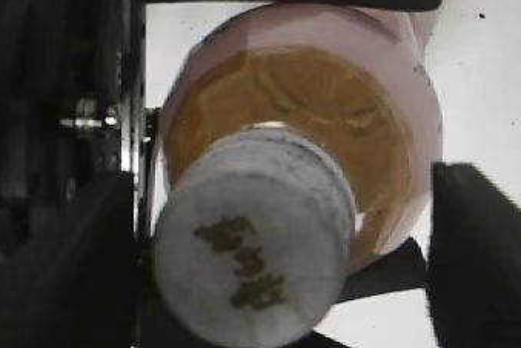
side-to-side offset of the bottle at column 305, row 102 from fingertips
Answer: 4 millimetres to the right
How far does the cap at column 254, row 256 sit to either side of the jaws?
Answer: 5 millimetres to the left
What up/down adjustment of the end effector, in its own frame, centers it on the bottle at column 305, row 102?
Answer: 8 millimetres up
